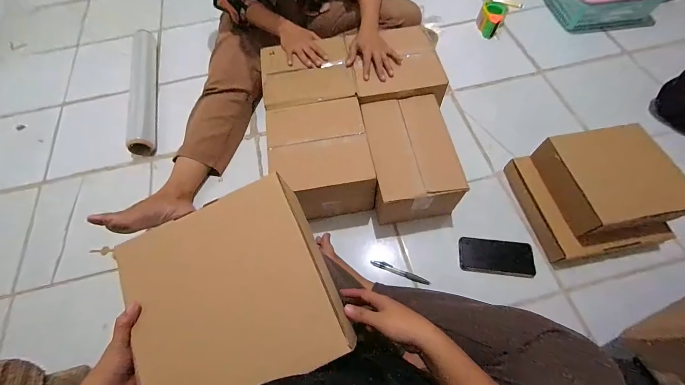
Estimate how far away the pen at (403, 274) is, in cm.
67.4
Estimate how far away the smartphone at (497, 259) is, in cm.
67.9
